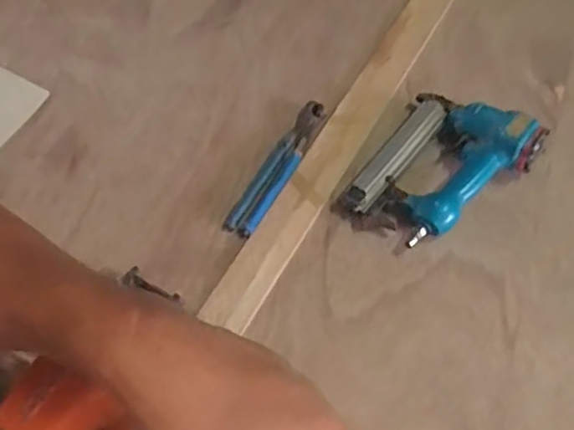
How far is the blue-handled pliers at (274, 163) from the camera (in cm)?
79.7
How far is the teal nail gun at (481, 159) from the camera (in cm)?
75.9
